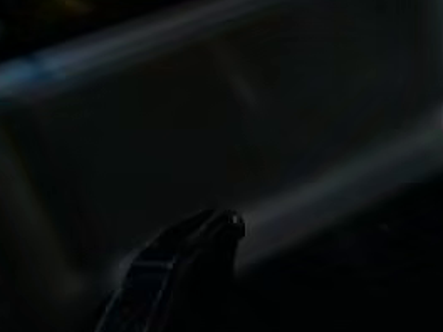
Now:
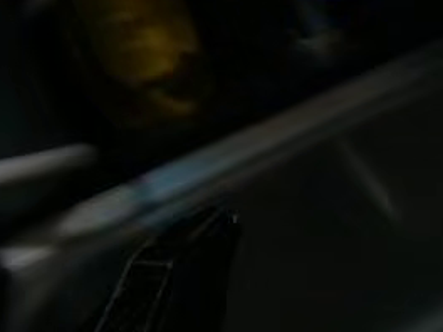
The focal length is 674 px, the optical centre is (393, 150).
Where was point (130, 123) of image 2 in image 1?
[27, 12]
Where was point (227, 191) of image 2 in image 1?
[111, 71]
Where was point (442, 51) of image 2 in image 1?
out of view
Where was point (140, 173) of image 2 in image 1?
[35, 50]
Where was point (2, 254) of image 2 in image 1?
out of view
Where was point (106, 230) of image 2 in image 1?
[3, 95]
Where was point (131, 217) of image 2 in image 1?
[26, 86]
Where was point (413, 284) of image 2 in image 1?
[270, 168]
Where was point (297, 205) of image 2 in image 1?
[172, 89]
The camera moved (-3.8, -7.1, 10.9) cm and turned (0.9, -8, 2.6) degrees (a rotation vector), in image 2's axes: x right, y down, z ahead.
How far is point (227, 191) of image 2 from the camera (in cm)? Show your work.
In image 1: (111, 71)
Lens distortion: small
With the camera's turn undone = (111, 71) rotated by (-0.9, 8, -2.6) degrees = (214, 95)
Shift in y = 95 - 191 = -96 px
Pixels from centre = 95 - 150 = -55 px
Depth = (focal length × move down - pixels from centre × move ahead) / shift = (674 × (-7.1) - (-55) × 10.9) / (-96) = (-4785.4 - (-599.5)) / (-96) = -4185.9 / (-96) = 43.6 cm
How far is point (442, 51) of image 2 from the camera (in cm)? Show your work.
In image 1: out of view, so can't triangulate
Estimated depth ≈ 47.5 cm
